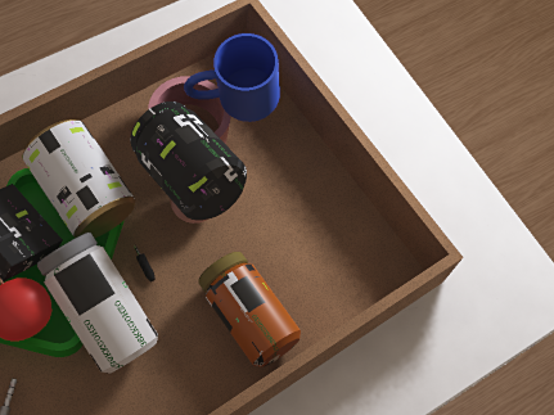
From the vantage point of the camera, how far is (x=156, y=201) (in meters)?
1.09

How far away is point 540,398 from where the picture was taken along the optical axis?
1.89 metres

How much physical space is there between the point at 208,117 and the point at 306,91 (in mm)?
120

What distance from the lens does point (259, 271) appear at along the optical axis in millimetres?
1071

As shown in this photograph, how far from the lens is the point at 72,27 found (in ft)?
6.93

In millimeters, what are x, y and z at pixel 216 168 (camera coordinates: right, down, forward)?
(-59, -38, 953)

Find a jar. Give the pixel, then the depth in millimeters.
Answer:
(98,303), 945 millimeters

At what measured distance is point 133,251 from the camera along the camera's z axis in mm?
1062

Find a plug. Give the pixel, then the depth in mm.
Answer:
(5, 407), 962 mm

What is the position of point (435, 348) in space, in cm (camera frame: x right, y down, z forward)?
(17.5, 15.7, 106.4)

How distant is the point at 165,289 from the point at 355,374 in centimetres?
22.5

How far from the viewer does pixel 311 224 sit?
3.625 ft

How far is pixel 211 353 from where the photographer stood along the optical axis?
1024 mm

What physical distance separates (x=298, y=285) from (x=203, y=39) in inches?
12.35

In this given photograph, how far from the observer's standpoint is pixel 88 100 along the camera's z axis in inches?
43.09
